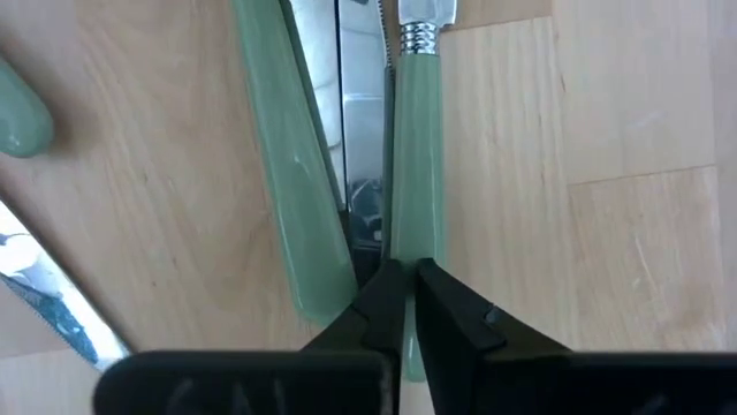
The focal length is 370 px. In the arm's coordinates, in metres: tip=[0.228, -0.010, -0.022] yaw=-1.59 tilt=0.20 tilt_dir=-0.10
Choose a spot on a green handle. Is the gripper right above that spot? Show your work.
Green handle: pixel (415, 173)
Spot straight below the gripper: (406, 272)
Gap right in the image ≈ -0.001 m
Gap up in the image ≈ 0.030 m
Image right, in the arm's axes = (cos(yaw), sin(yaw)) = (cos(-1.59), sin(-1.59)) = (-0.019, -1.000)
Image up, in the arm's axes = (-sin(yaw), cos(yaw)) = (1.000, -0.019)
Move = gap right * image right + gap up * image up = -0.001 * (-0.019, -1.000) + 0.030 * (1.000, -0.019) = (0.030, 0.000) m
Goal = tip + move = (0.228, -0.010) + (0.030, 0.000) = (0.258, -0.010) m
Length of the move = sqrt(0.030^2 + 0.000^2) = 0.030 m
Lined up (within 0.02 m)? 0.030 >= 0.02, so no
